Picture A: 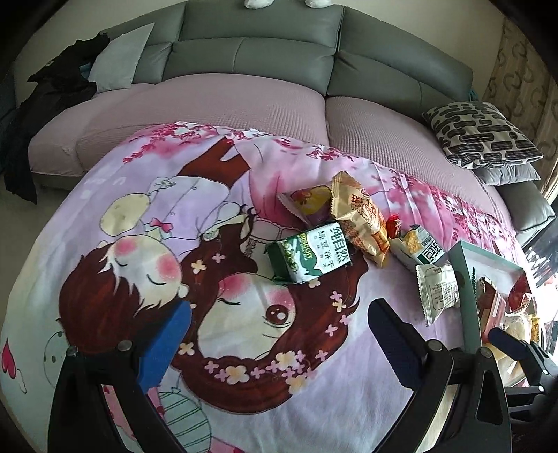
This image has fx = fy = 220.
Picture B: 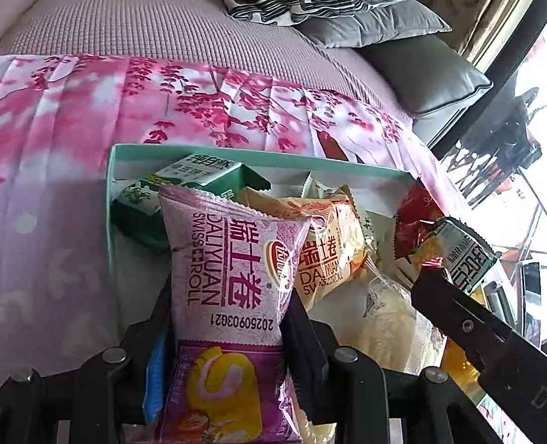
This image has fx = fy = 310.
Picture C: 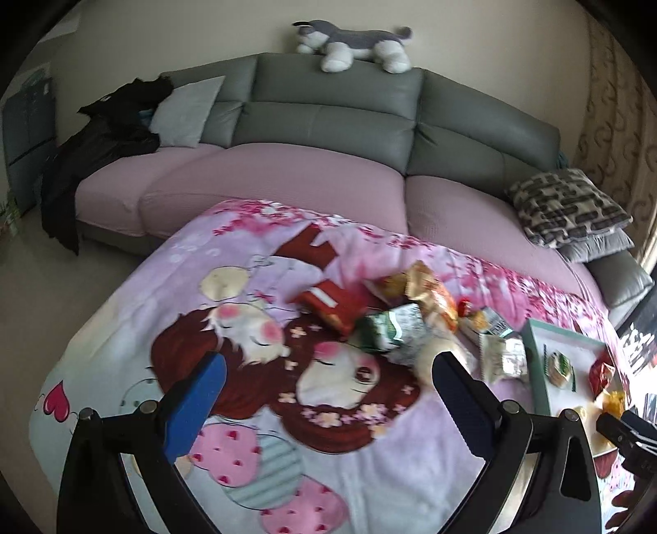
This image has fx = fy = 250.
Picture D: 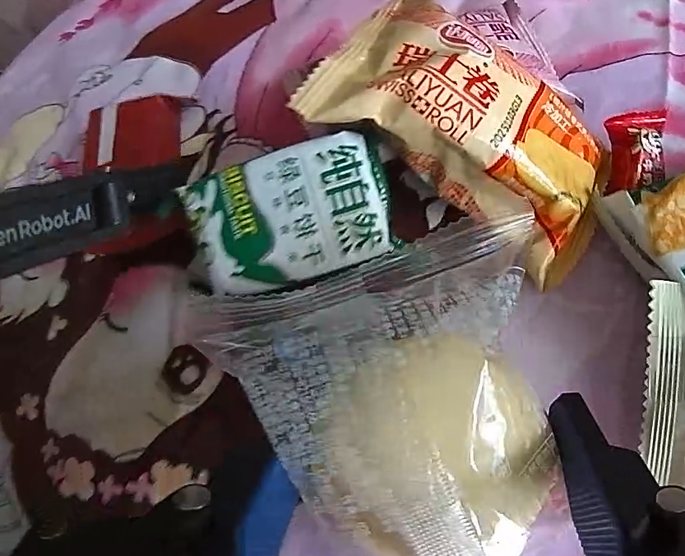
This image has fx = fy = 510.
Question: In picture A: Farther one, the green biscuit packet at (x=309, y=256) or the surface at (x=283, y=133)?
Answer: the surface at (x=283, y=133)

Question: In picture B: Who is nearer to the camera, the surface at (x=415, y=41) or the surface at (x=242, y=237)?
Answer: the surface at (x=242, y=237)

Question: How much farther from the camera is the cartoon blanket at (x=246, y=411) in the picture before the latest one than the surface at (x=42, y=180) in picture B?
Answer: 0.041 m

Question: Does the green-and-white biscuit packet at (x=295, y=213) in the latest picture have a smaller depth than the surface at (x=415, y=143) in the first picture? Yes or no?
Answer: yes

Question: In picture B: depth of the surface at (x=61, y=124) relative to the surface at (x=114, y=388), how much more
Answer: approximately 0.118 m

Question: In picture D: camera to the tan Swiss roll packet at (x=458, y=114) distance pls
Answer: approximately 0.131 m

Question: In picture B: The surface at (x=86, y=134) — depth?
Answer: approximately 0.186 m

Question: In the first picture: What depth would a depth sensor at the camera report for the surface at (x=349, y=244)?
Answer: approximately 0.225 m

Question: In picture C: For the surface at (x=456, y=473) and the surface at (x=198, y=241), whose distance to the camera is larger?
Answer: the surface at (x=198, y=241)

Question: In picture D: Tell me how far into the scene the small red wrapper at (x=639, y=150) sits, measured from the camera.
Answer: approximately 0.141 m

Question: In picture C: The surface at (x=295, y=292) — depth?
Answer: approximately 0.302 m

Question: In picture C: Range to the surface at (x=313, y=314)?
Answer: approximately 0.288 m

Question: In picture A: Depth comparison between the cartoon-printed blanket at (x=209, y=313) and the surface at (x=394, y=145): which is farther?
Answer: the surface at (x=394, y=145)

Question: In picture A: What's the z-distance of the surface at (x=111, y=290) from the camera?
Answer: approximately 0.148 m

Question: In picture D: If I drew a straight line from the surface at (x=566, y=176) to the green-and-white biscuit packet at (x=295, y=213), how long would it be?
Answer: approximately 0.084 m

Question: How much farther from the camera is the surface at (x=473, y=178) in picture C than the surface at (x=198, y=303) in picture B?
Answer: 0.726 m

